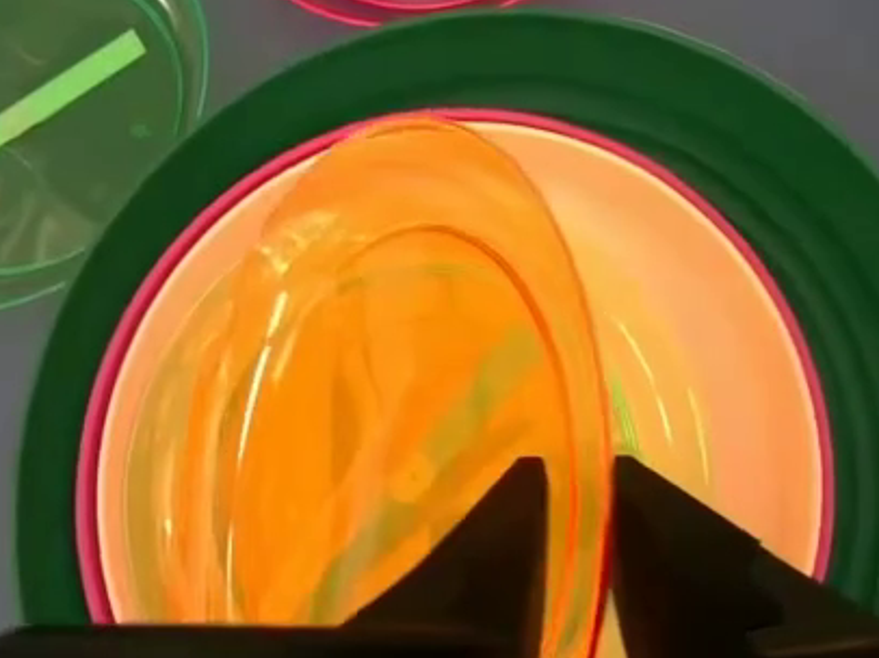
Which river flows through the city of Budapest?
The Danube flows through Budapest.
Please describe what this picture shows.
The picture shows a dark gripper at a translucent orange oval object above stacked round dishes in peach, pink and dark green, with a transparent greenish item at the upper left.
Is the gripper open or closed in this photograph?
The gripper is nearly closed, with only a narrow gap between its jaws.
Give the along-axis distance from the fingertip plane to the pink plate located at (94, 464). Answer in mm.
The remaining forward travel before the fingers are even with the pink plate located at (94, 464) is 71 mm.
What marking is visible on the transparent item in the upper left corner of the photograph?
A straight, bright green strip runs diagonally across it.
